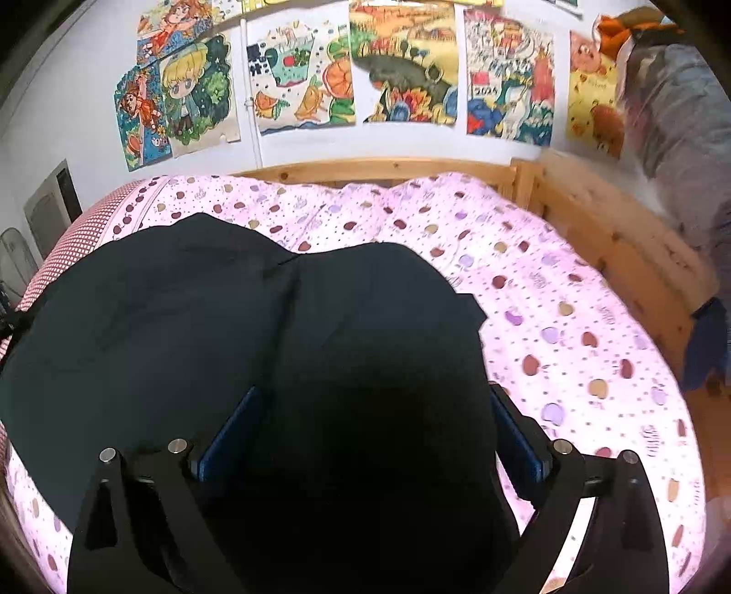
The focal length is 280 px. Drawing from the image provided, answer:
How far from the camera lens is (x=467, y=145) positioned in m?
0.60

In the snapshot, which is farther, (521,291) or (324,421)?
(521,291)

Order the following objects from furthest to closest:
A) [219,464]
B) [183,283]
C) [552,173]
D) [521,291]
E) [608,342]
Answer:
[552,173] > [521,291] > [608,342] > [183,283] > [219,464]

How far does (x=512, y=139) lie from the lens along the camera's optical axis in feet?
1.87

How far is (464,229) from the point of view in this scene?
13.38 inches

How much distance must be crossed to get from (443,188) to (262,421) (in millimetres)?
430

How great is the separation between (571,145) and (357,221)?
2.295 feet

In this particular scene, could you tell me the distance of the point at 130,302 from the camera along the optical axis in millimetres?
131

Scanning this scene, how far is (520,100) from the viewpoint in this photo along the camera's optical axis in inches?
19.38

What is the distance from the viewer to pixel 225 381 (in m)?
0.12

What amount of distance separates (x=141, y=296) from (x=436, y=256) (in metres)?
0.30

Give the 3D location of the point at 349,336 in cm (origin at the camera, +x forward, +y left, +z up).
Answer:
(13.7, 0.9, -1.4)

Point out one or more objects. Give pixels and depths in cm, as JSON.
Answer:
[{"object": "dark garment", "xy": [320, 320], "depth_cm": 14.6}]

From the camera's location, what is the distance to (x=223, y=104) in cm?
53.2

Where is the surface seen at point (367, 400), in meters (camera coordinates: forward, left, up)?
(0.114, 0.000, -0.039)

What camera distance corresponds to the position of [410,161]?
23.26 inches

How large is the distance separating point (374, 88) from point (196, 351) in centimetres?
68.6

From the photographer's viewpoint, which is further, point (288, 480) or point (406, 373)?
point (406, 373)
